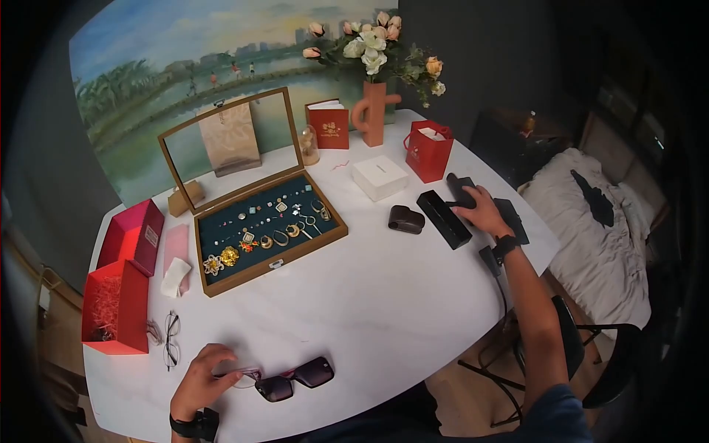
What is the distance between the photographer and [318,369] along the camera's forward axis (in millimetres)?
329

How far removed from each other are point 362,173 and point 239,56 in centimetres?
51.0

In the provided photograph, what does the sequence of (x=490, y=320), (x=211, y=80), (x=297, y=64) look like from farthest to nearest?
(x=297, y=64) → (x=211, y=80) → (x=490, y=320)

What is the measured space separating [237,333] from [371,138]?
666 mm

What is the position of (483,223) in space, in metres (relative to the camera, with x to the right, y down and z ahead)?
(0.289, 0.009, 0.428)

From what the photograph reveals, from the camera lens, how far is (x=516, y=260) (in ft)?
1.13

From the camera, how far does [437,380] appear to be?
2.669 feet

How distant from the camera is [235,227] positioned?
0.51m

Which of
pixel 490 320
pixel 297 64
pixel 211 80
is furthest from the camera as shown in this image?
pixel 297 64

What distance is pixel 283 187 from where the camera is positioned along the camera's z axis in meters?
0.59

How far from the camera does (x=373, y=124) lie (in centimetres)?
67.9

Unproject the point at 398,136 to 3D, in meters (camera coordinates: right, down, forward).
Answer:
(0.185, -0.305, 0.781)

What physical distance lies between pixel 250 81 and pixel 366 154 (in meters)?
0.44

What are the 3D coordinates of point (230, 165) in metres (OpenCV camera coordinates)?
(-0.382, -0.176, 0.654)

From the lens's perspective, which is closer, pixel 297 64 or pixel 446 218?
pixel 446 218

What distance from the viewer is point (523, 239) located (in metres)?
0.47

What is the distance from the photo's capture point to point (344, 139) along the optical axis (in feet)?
2.29

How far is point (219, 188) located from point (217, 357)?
1.621 ft

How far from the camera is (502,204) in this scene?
0.55 meters

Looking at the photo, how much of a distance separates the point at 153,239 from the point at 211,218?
208 mm

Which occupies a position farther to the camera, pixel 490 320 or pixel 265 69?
pixel 265 69

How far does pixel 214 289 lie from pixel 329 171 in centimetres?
44.4
